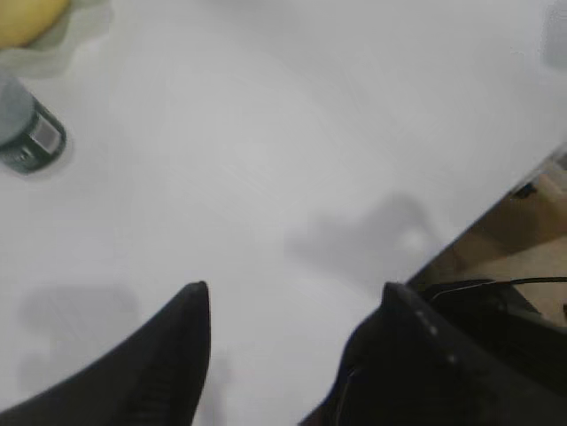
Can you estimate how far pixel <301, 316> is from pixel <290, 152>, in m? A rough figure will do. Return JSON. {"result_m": 0.15}
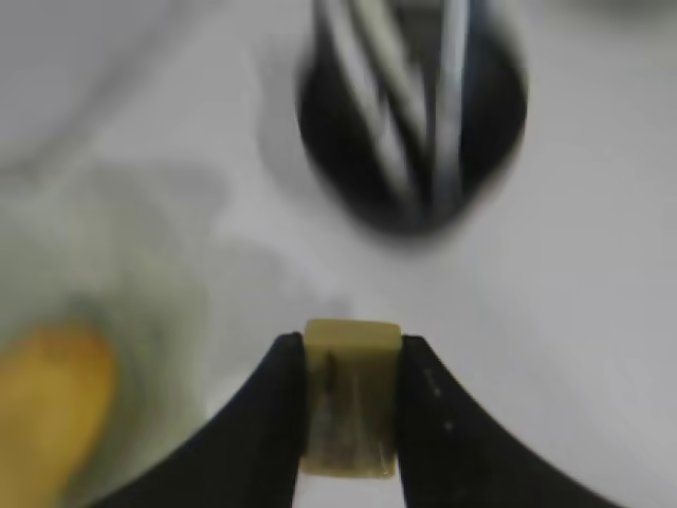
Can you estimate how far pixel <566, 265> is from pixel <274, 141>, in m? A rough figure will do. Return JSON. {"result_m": 0.18}
